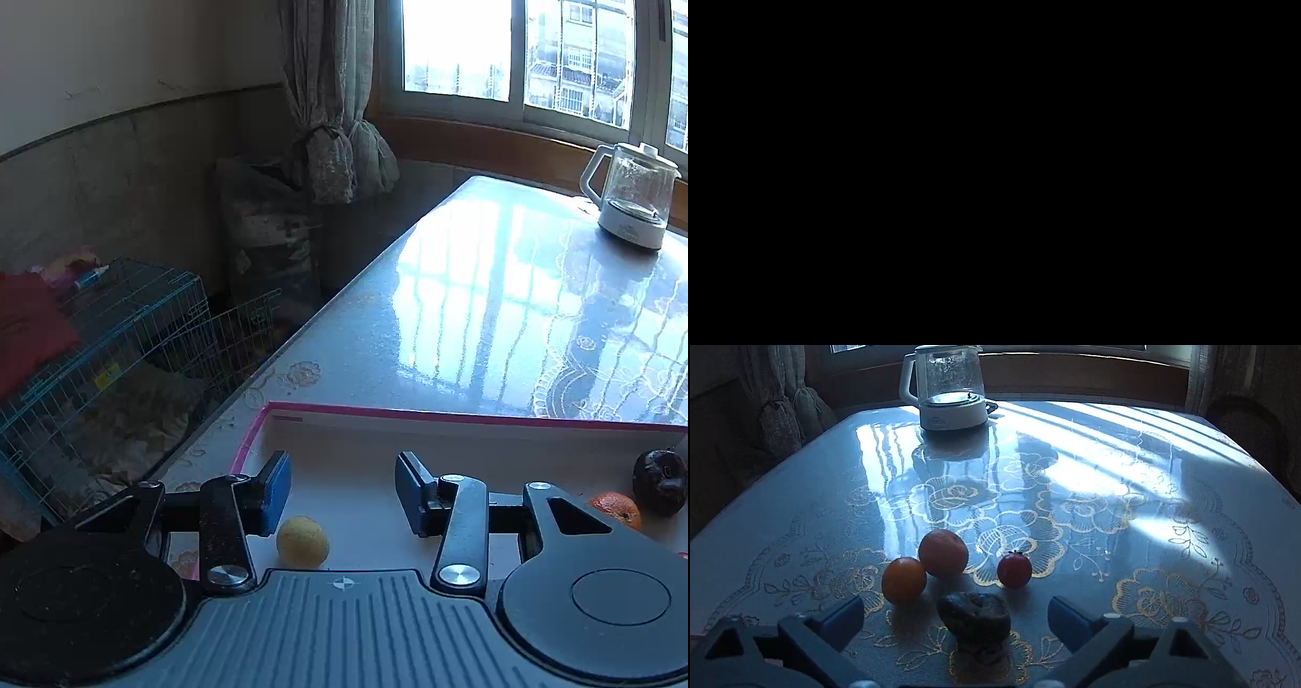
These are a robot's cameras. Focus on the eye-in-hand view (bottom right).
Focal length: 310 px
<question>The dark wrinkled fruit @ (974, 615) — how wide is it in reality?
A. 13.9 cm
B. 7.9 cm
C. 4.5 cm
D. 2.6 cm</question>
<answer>C</answer>
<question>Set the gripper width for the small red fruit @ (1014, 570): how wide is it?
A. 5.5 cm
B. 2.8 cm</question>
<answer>B</answer>
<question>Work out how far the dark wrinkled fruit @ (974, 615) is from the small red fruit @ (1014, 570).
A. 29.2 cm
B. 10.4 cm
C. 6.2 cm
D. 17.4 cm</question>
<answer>C</answer>
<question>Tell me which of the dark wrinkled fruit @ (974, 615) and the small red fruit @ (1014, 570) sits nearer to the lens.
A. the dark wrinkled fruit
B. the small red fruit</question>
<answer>A</answer>
